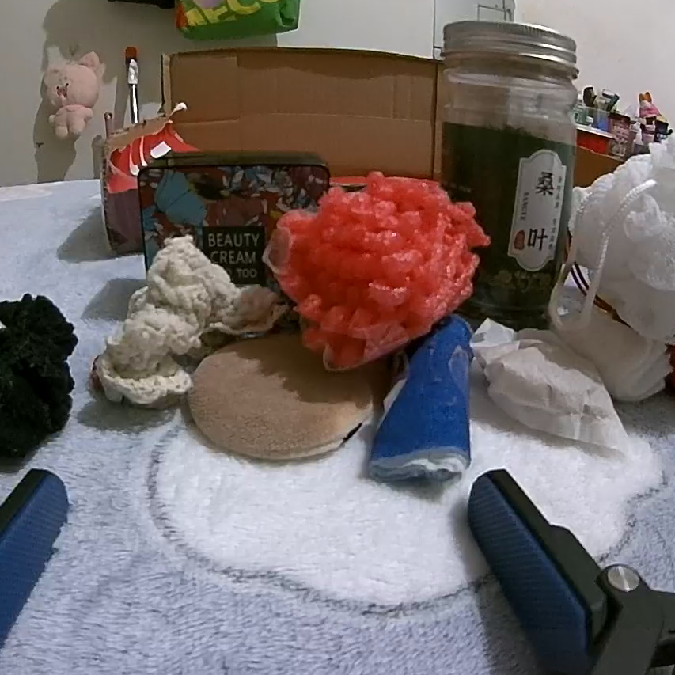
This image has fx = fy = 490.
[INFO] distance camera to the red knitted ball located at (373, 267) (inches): 4.6
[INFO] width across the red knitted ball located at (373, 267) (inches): 1.7
